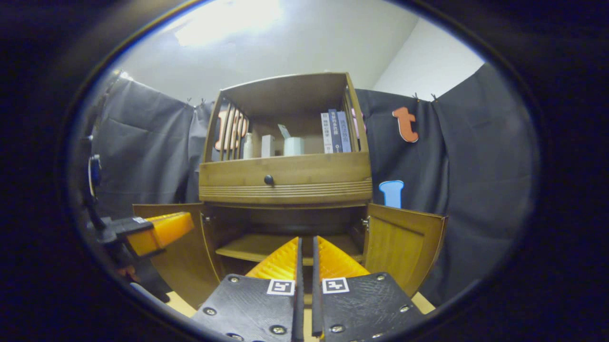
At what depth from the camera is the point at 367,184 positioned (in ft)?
1.227

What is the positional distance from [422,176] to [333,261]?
38.84 inches

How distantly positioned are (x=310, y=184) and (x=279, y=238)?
0.412 meters

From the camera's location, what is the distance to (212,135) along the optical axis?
1.499 feet

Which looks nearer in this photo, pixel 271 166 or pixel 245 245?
pixel 271 166

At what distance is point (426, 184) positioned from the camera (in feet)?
2.429

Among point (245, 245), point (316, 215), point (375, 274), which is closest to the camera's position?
point (375, 274)

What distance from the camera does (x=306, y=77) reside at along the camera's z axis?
0.510m

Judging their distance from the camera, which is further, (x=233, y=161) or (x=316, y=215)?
(x=316, y=215)

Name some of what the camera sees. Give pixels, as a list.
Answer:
- light floor strip (423, 301)

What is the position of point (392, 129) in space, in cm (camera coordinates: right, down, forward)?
(57.2, -33.2, 84.1)

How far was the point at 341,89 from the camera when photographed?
585 mm

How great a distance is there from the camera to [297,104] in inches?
27.39

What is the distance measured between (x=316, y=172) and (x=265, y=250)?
1.281 feet

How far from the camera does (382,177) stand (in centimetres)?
80.5

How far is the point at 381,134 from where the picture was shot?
84.5 cm

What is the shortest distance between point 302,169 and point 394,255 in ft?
1.051

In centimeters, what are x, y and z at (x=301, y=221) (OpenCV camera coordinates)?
(-2.0, 25.7, 69.8)
